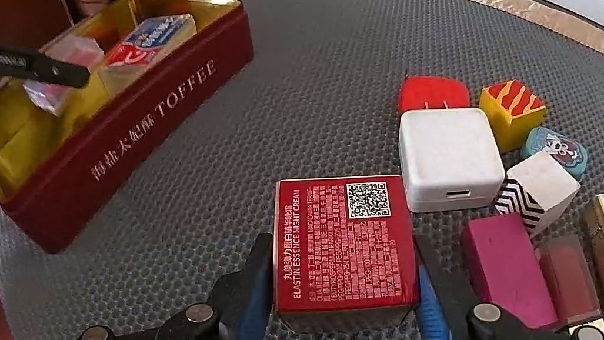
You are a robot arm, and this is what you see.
- If tape were laid horizontally from the left edge of the picture, which would it reach only using more tape, the white charger or the pink lipstick?
- the pink lipstick
- If a tape measure were stretched from the white charger to the zigzag block at (538, 193), which way would it unroll in the image, left or right?
- right
- If the tin at (138, 128) were pushed to the left in the image, would it end up nearer the photo's centre?
- no
- Which side of the image centre has room free of the pink lipstick, left or right?
- left
